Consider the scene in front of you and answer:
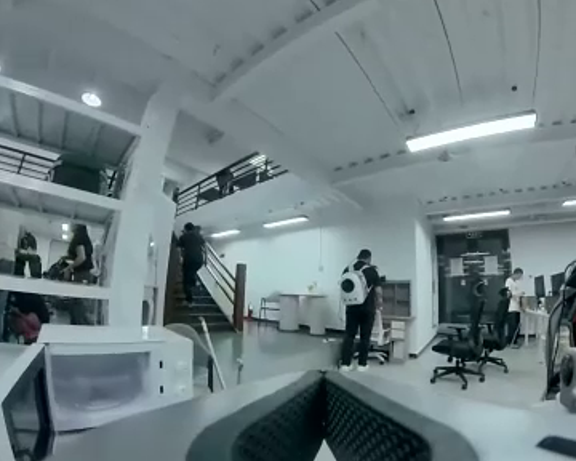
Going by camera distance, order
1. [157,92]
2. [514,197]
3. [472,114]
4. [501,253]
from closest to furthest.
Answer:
[157,92] → [472,114] → [514,197] → [501,253]

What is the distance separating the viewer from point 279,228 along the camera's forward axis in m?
5.496

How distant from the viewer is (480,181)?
313.1 cm

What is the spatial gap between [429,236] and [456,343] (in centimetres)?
305.5

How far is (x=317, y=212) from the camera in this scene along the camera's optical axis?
5.023m

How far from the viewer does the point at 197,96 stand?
78.10 inches

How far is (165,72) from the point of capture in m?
1.766

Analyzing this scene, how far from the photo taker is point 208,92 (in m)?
2.076

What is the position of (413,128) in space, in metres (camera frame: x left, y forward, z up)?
(-1.337, 2.344, 1.145)

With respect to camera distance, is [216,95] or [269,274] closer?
[216,95]

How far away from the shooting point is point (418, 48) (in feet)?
4.822

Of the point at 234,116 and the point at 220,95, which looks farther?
the point at 234,116

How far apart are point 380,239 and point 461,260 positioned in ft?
8.307

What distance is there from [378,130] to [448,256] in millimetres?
4056

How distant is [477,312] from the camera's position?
210.2 centimetres

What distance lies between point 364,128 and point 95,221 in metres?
2.626

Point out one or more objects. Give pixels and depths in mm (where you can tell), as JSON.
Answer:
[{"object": "microwave", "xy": [104, 383]}, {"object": "backpack", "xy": [354, 285], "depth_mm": 2926}]

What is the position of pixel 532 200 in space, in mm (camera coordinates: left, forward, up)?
(-4090, 2910, 623)
